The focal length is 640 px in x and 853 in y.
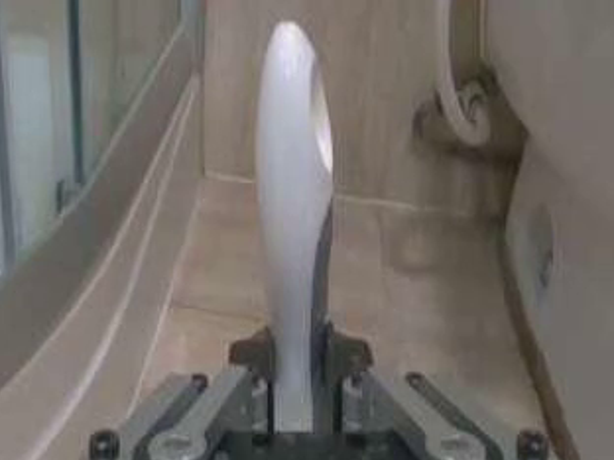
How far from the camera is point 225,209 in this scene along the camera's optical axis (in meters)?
0.810

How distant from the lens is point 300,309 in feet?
0.578

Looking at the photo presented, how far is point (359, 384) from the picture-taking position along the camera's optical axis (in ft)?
0.565

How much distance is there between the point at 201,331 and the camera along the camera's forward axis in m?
0.650

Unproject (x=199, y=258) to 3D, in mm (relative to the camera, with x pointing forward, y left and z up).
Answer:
(723, 124, -24)

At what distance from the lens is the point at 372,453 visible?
142mm

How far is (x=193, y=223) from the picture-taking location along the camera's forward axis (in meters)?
0.775

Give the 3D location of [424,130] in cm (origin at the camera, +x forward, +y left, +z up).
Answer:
(88.3, -15.8, 10.3)

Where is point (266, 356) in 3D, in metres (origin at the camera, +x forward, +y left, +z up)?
(0.181, 0.012, -0.026)

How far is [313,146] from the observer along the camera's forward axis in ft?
0.556

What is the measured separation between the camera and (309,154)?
169mm

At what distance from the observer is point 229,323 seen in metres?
0.673

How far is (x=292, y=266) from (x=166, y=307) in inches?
20.50
